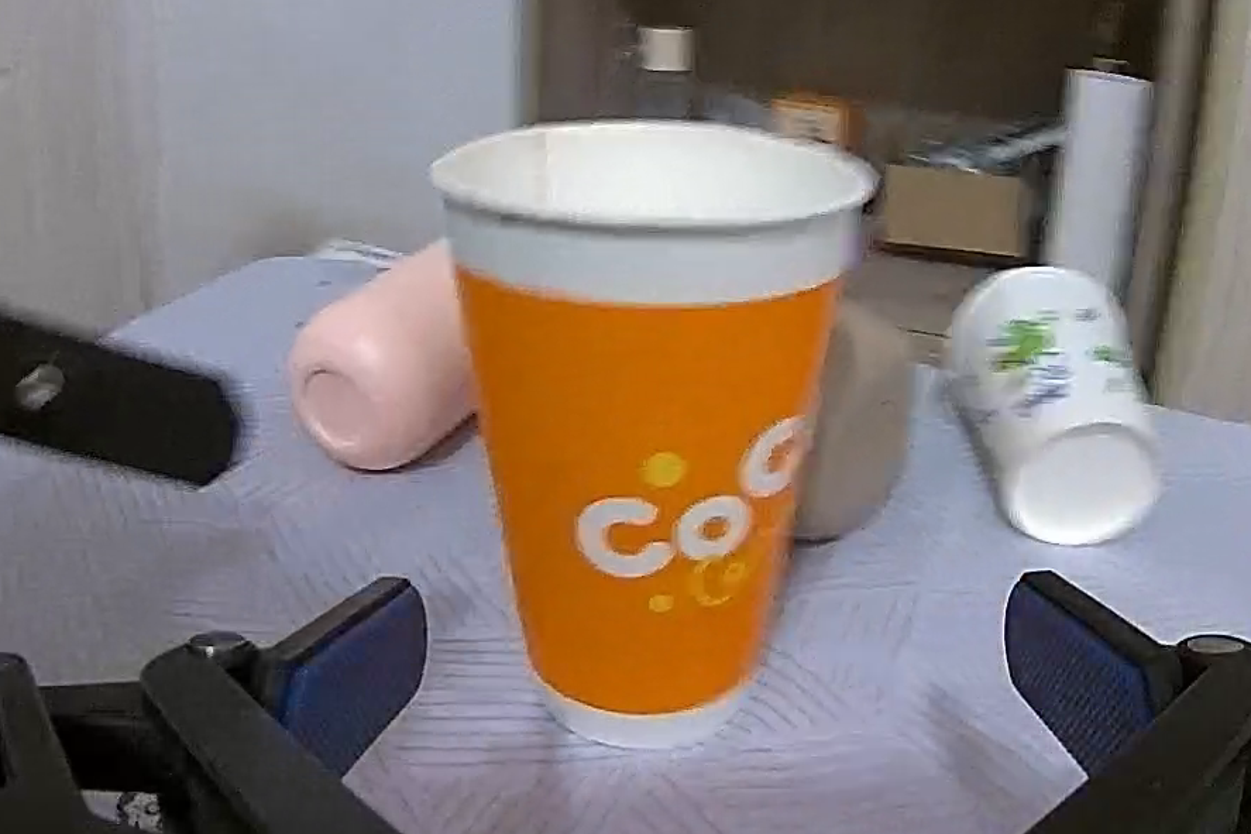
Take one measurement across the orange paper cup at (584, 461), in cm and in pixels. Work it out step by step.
True span ≈ 13.6 cm
Opposite edges: (534, 671), (666, 124)
Span in pixels = √((666 - 534)² + (671 - 124)²) = 563 px
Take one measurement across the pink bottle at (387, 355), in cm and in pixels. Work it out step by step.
True span ≈ 5.9 cm
Opposite edges: (349, 295), (440, 439)
Span in pixels = √((440 - 349)² + (439 - 295)²) = 170 px
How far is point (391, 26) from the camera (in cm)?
121.6
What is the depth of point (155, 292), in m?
1.48
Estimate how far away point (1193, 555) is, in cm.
32.5
